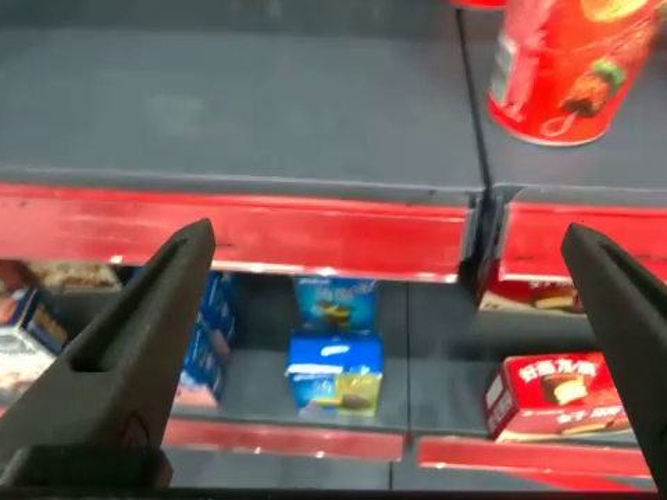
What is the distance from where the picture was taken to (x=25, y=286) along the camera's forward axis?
2.072 feet

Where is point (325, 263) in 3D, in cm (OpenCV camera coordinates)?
(-0.4, 0.7, 23.6)

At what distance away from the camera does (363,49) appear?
29.0 centimetres

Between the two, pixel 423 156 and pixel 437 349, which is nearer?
pixel 423 156

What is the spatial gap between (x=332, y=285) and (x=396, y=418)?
17.6 cm

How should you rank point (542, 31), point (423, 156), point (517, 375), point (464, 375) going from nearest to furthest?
point (542, 31) < point (423, 156) < point (517, 375) < point (464, 375)

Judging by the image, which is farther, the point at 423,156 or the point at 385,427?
the point at 385,427

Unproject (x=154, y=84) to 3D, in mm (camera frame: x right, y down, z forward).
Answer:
(-106, -99, 275)

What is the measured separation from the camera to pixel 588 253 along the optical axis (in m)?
0.106

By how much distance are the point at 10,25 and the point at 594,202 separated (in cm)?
38.5

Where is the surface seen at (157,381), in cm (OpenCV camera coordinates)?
(-3.4, 2.5, 8.9)

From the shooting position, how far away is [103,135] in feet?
0.816

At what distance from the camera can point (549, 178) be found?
0.213 metres

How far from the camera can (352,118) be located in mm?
249

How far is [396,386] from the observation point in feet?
1.818

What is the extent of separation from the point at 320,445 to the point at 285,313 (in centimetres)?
17.0

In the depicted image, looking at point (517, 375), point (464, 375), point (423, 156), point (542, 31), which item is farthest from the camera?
point (464, 375)

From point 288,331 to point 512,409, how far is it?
0.935 ft

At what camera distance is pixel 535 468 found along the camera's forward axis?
0.514 metres

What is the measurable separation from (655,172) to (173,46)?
0.292 m

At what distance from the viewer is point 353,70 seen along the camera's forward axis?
0.276 m

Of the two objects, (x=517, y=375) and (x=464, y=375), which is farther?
(x=464, y=375)

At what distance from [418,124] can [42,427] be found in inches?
8.55
